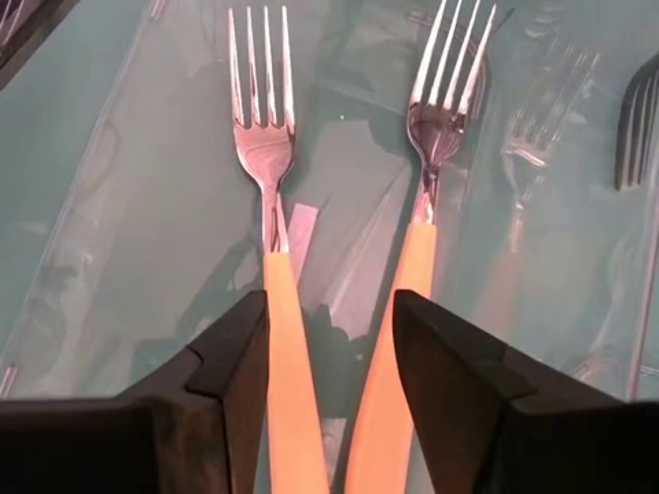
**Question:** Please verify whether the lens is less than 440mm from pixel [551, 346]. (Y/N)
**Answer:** Y.

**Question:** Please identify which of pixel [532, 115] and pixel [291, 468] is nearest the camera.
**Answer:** That's pixel [291, 468].

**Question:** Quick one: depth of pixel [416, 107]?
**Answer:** Close to 189mm.

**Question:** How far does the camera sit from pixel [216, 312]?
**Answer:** It's about 166mm away.

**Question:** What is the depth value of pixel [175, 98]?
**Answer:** Its depth is about 178mm.

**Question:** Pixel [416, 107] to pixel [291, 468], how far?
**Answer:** About 145mm apart.

